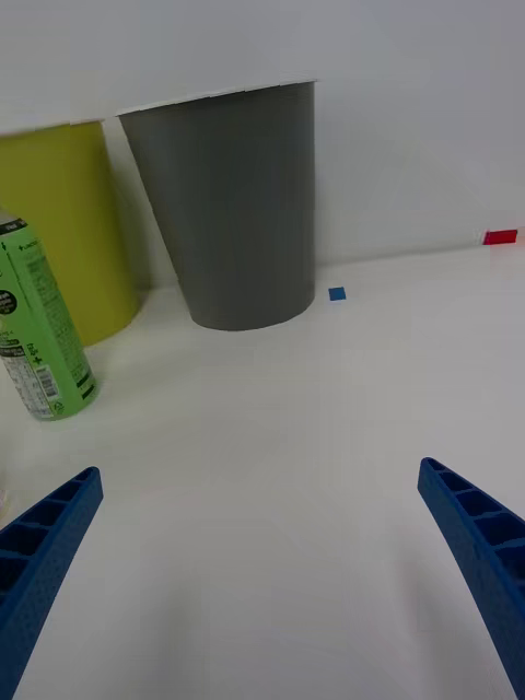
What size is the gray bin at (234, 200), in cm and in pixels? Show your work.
Real size ≈ 22.2 cm
Opposite edges: (216, 98), (254, 327)
Size in pixels = √((254 - 216)² + (327 - 98)²) = 232 px
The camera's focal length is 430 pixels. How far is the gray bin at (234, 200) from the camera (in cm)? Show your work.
Distance from the camera = focal length · real size / size in pixels = 430 · 22.2 / 232 = 41.1 cm
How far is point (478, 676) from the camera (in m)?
0.176
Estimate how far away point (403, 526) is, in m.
0.240
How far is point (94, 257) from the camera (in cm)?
47.5
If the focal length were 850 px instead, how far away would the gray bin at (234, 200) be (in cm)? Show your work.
Distance from the camera = focal length · real size / size in pixels = 850 · 22.2 / 232 = 81.3 cm
